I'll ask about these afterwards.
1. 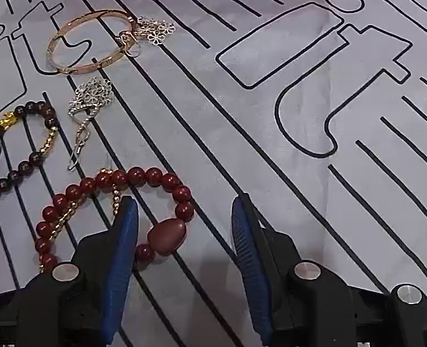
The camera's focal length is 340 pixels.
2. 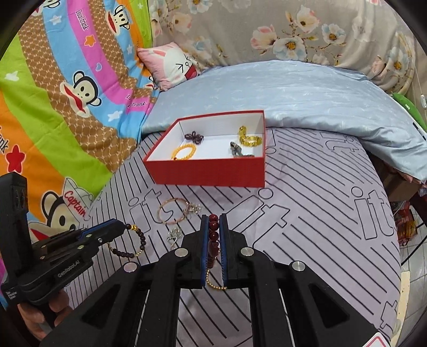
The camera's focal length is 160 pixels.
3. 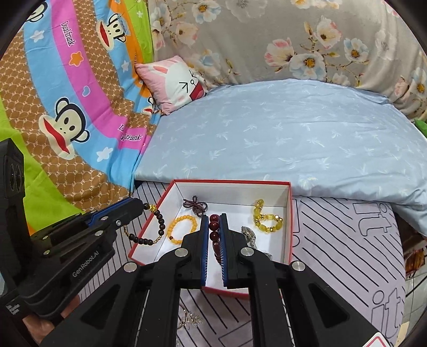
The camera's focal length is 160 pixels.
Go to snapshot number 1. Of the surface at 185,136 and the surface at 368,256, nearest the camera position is the surface at 368,256.
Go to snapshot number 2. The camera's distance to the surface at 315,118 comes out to 34.3 cm.
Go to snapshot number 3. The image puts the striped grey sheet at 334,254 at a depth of 19.4 cm.
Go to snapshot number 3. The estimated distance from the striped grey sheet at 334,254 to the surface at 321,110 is 54.0 cm.
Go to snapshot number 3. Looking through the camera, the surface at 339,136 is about 36.1 cm away.
